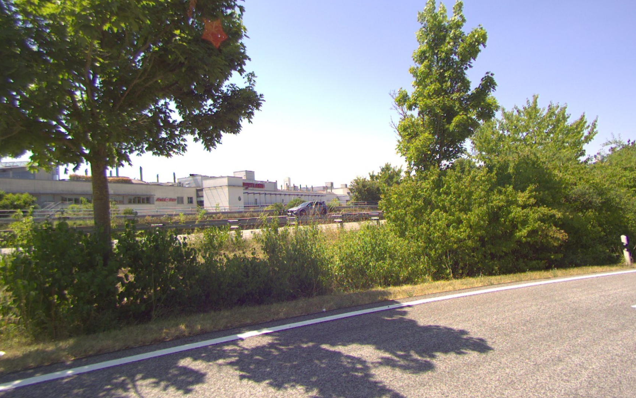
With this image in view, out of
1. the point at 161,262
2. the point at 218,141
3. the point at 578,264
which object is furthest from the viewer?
the point at 578,264

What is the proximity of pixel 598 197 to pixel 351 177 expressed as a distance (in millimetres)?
38600

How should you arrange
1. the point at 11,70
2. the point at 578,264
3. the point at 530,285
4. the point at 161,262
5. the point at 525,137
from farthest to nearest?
the point at 525,137 → the point at 578,264 → the point at 530,285 → the point at 161,262 → the point at 11,70

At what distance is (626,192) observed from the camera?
14060mm

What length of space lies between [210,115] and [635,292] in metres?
8.03

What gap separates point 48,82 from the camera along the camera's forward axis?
4496mm

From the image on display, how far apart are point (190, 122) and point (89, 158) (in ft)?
5.41

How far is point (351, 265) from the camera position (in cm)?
889

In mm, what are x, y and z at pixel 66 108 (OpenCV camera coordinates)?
(-4255, -1465, 6066)

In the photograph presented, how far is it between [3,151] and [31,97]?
0.96 m

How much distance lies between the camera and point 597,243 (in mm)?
11432

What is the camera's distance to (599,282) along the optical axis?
7.44 meters

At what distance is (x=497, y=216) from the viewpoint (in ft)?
33.5

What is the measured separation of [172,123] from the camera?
6.21 metres

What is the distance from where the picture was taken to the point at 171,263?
6.43 m

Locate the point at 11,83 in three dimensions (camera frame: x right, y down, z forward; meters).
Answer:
(-3.08, -1.11, 3.60)

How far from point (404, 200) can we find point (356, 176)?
42.3 meters

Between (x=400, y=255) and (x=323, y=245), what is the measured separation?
1.89 m

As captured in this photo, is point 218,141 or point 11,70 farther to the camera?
point 218,141

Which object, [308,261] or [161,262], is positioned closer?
[161,262]

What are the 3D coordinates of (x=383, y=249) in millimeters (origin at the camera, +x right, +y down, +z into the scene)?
(1590, 1196, 8995)

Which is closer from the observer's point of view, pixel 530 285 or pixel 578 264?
pixel 530 285

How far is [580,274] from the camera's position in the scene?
8328 millimetres
